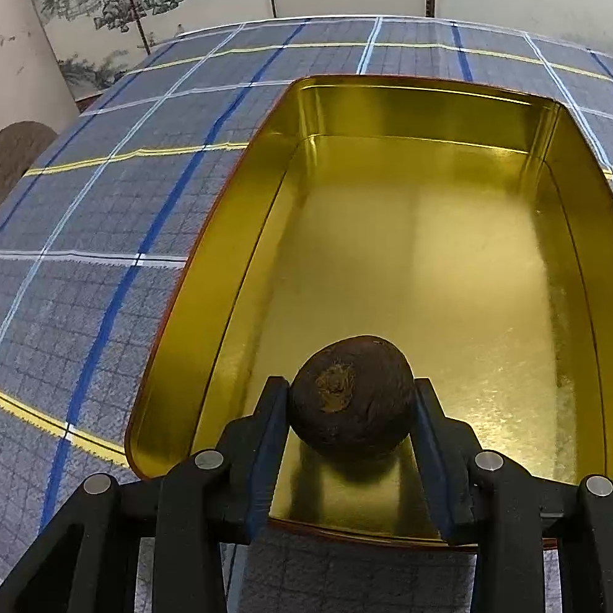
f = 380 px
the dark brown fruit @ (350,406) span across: 3.7 cm
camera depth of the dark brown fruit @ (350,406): 10.2 cm
